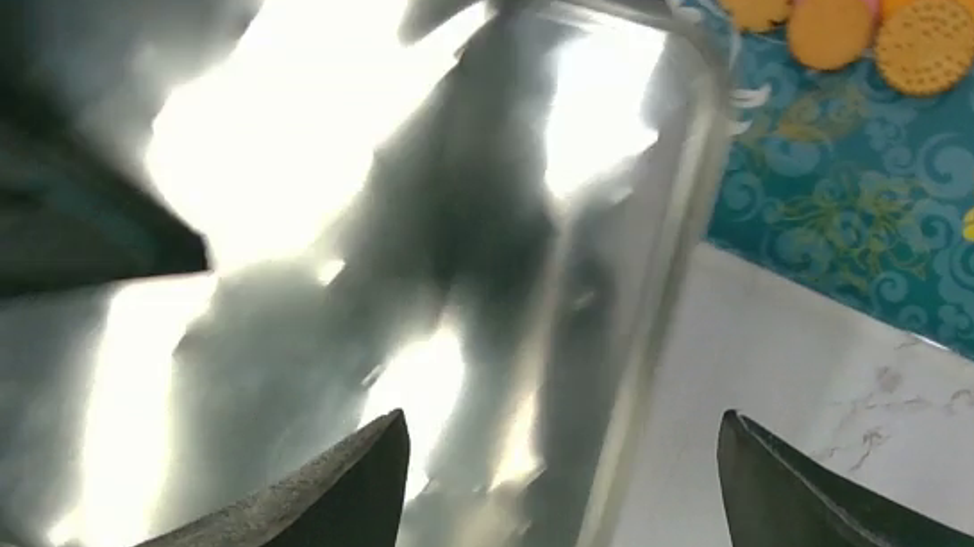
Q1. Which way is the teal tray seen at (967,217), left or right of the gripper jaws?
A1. right

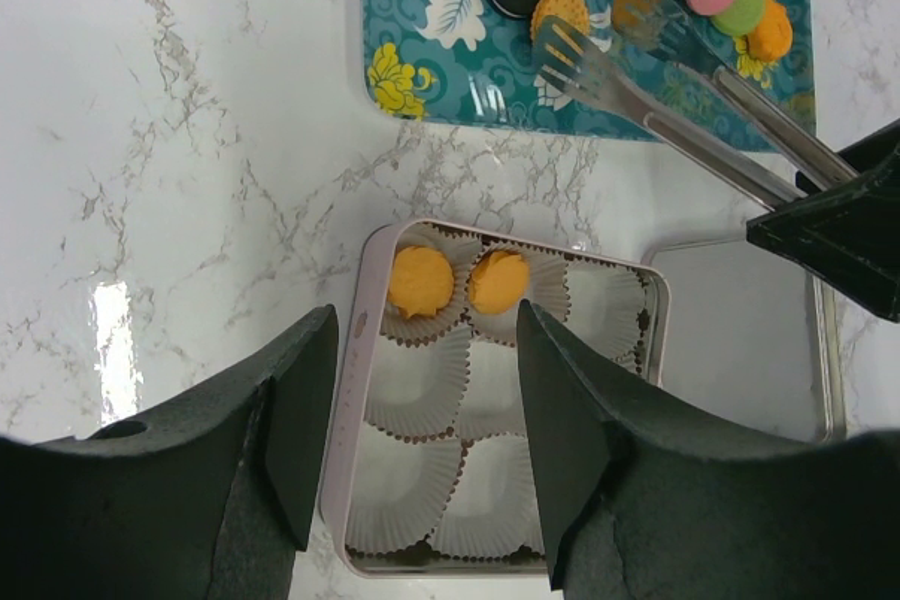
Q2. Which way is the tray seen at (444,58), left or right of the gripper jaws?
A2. right

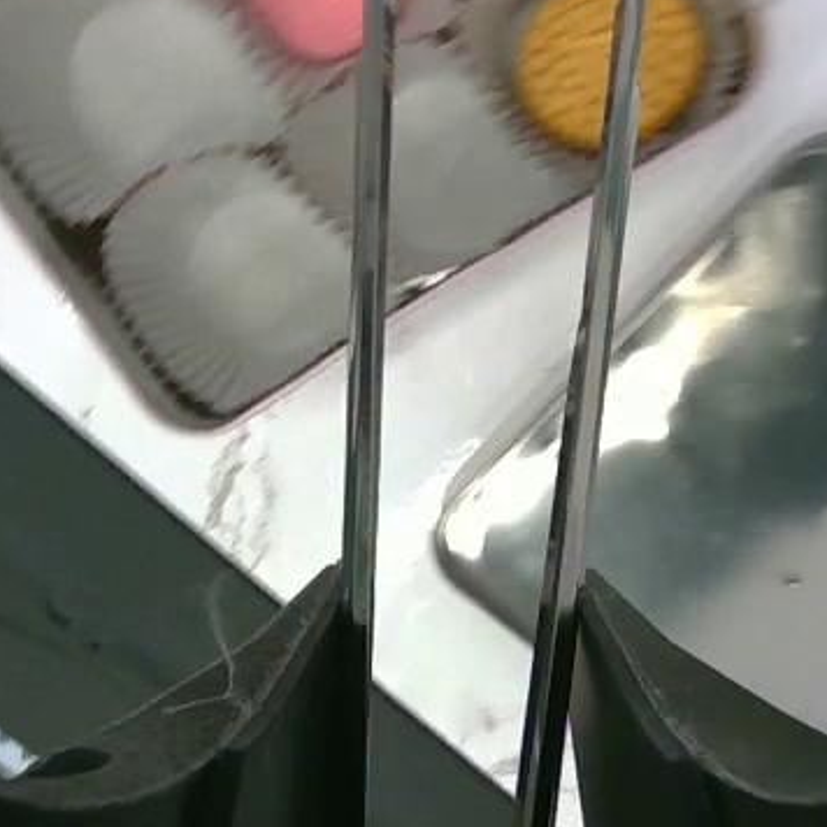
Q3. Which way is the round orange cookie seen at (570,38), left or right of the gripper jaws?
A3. right

